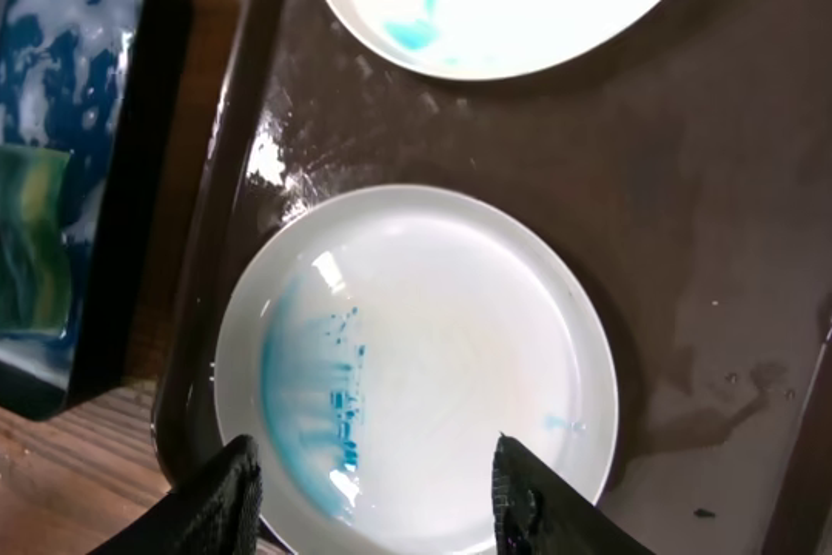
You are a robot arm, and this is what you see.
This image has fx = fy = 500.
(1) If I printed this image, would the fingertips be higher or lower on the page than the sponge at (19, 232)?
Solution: lower
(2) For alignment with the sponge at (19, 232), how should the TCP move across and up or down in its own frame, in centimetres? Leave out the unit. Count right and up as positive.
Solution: (-21.2, -2.7)
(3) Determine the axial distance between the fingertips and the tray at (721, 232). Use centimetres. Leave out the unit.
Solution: 12.0
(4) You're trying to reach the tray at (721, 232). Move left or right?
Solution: right
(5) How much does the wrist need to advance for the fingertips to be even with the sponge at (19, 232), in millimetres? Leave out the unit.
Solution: 203
